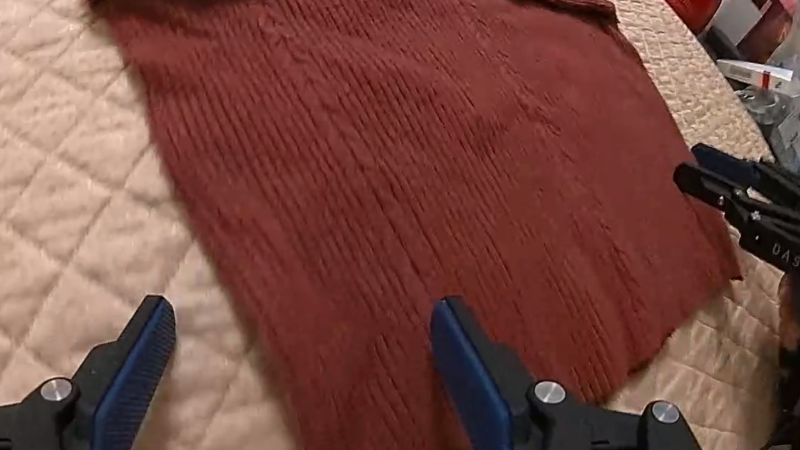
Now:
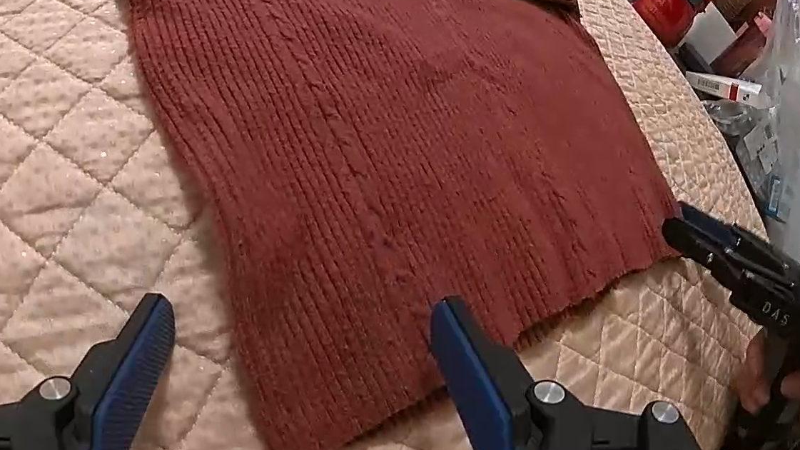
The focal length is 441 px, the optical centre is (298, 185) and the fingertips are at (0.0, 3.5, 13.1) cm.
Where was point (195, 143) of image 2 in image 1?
[239, 260]
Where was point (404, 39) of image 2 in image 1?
[455, 89]
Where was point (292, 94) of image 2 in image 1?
[342, 182]
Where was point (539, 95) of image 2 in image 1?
[591, 130]
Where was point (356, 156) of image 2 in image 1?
[419, 251]
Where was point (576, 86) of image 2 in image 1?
[624, 110]
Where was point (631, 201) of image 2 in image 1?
[686, 238]
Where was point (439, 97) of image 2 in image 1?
[497, 158]
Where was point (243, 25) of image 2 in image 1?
[278, 96]
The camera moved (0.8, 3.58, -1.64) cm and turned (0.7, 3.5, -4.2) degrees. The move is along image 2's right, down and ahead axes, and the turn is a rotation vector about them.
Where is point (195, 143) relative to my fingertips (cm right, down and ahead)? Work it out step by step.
Match in image 1: (239, 260)
Lens distortion: small
With the camera's turn undone = (239, 260) rotated by (-0.7, -3.5, 4.2) degrees = (206, 261)
Disparity in y = 261 - 143 = 118 px
Pixels from centre = 261 - 185 = 76 px
Depth = (focal length * move down - pixels from centre * move ahead) / disparity = (441 * 3.58 - 76 * (-1.64)) / 118 = (1578.78 - (-124.64)) / 118 = 1703.42 / 118 = 14.4 cm
Right of the camera = (x - centre x) * depth / focal length = (195 - 298) * 14.4 / 441 = -3.4 cm
Down from the camera = (y - centre y) * depth / focal length = (143 - 185) * 14.4 / 441 = -1.4 cm
From the fingertips = (right, down, depth) - fingertips = (-3.4, -1.4, 14.4) - (0.0, 3.5, 13.1) = (-3.4, -4.9, 1.3) cm
Would closing now pinch that exact spot? no
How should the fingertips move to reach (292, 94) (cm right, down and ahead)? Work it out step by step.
Match in image 1: (342, 182)
Lens distortion: small
With the camera's turn undone = (342, 182) rotated by (-0.7, -3.5, 4.2) degrees = (315, 190)
Disparity in y = 190 - 94 = 96 px
Pixels from centre = 190 - 185 = 5 px
Depth = (focal length * move down - pixels from centre * move ahead) / disparity = (441 * 3.58 - 5 * (-1.64)) / 96 = (1578.78 - (-8.2)) / 96 = 1586.98 / 96 = 16.5 cm
Right of the camera = (x - centre x) * depth / focal length = (292 - 298) * 16.5 / 441 = -0.2 cm
Down from the camera = (y - centre y) * depth / focal length = (94 - 185) * 16.5 / 441 = -3.4 cm
From the fingertips = (right, down, depth) - fingertips = (-0.2, -3.4, 16.5) - (0.0, 3.5, 13.1) = (-0.2, -6.9, 3.4) cm
Would closing now pinch that exact spot? no
